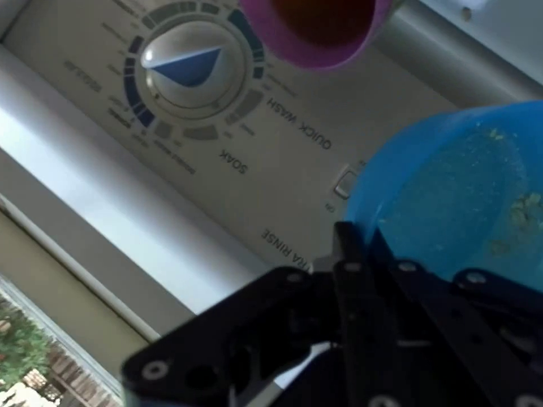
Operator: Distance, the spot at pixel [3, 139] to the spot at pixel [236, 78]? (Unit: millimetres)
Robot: 181 mm
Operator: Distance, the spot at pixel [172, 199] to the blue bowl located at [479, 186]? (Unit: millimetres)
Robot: 168 mm
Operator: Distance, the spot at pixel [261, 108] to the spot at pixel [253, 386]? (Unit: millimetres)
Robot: 182 mm
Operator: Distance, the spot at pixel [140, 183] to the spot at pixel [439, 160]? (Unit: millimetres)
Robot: 170 mm
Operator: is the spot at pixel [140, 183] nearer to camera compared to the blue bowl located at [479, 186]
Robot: nope
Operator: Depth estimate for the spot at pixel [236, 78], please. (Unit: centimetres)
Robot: 25.7 cm
